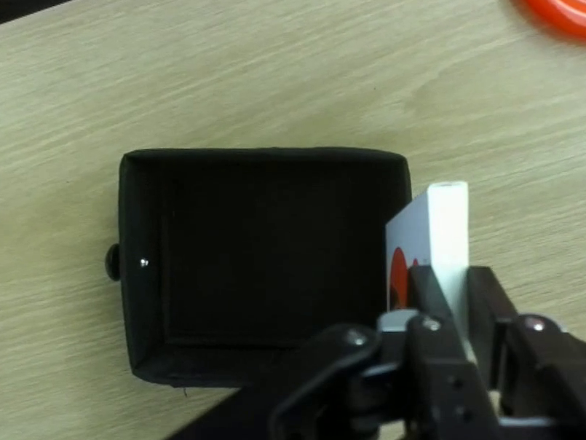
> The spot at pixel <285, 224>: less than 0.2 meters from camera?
Nope.
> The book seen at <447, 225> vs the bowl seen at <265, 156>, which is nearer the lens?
Closer: the book
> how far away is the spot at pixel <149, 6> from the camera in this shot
I'd estimate 0.382 meters.
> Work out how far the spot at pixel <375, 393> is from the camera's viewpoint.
Roughly 0.118 meters.
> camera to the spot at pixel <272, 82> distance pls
Close to 0.374 meters.
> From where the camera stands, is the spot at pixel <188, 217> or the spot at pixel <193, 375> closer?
I'd say the spot at pixel <193, 375>.
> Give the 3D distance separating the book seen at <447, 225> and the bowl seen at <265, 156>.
About 0.175 meters apart.
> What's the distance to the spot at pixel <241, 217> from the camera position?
Approximately 0.381 meters.
